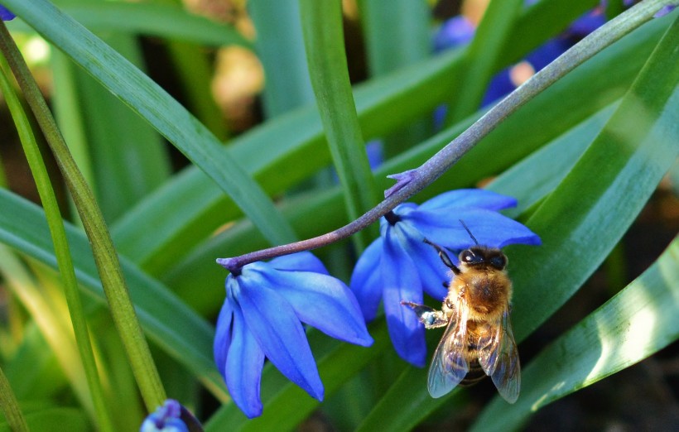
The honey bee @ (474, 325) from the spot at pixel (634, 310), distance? 13 mm.
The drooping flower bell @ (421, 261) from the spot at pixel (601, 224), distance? 16 mm.
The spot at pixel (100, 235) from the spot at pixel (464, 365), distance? 32 mm.
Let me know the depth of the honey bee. 90 mm.
